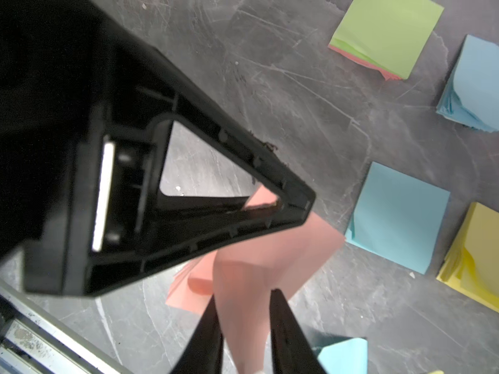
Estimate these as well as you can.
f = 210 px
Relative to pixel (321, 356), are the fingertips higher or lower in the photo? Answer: Higher.
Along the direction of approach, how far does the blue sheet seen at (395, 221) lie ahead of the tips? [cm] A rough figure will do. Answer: 10 cm.
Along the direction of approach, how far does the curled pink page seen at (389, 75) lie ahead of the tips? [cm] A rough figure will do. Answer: 15 cm.
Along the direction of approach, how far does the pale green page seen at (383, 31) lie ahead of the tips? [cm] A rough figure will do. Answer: 17 cm.
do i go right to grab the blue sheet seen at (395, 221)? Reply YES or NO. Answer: YES.
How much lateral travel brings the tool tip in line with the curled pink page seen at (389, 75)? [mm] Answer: 134 mm to the right.
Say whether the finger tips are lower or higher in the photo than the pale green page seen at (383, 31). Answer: Lower.
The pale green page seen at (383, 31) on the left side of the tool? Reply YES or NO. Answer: NO.
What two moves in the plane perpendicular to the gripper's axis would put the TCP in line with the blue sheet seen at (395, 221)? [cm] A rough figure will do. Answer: 14 cm to the right; 3 cm down.
